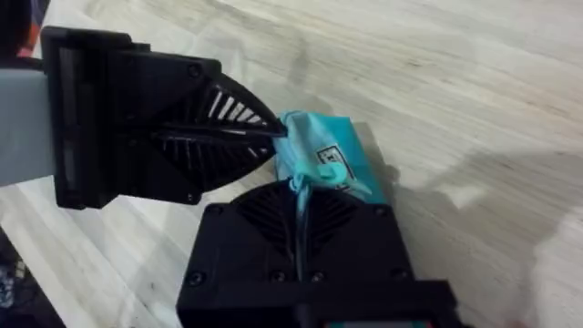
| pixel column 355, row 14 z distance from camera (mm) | 308 |
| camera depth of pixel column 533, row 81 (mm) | 238 |
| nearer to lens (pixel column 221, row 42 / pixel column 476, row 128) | pixel column 476, row 128 |
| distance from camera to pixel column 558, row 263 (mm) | 222 |
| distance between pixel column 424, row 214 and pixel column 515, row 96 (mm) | 109 |
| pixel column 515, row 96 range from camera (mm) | 243 |
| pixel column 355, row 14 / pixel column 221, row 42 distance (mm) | 159 |
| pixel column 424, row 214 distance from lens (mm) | 264 |
